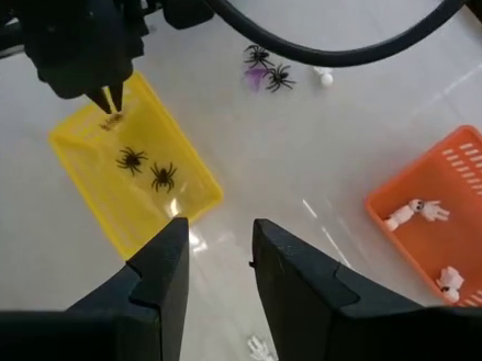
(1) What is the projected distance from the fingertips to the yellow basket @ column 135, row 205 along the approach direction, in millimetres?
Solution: 258
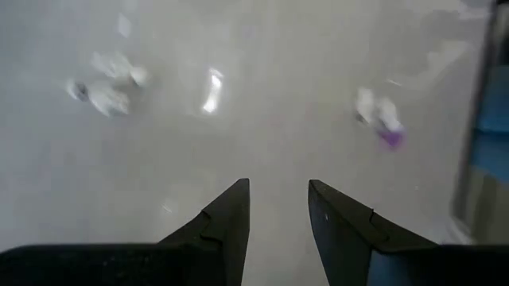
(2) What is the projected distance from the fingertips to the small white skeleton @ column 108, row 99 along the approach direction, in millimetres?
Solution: 80
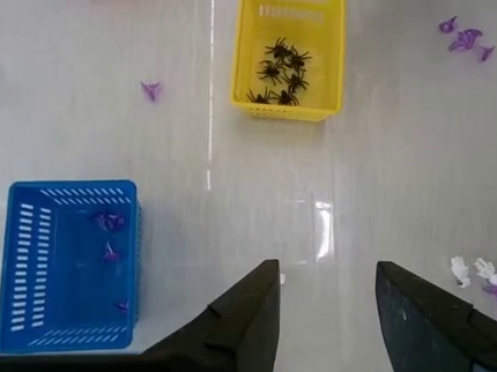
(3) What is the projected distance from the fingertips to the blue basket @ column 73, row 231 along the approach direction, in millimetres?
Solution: 260
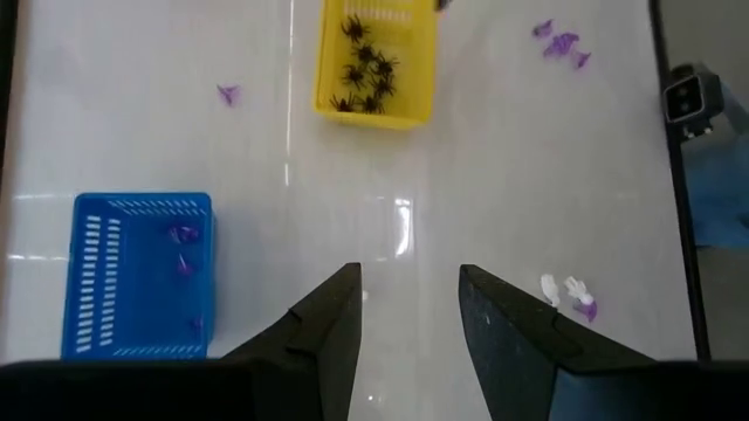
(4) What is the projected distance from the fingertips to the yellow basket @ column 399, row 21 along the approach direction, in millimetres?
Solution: 372
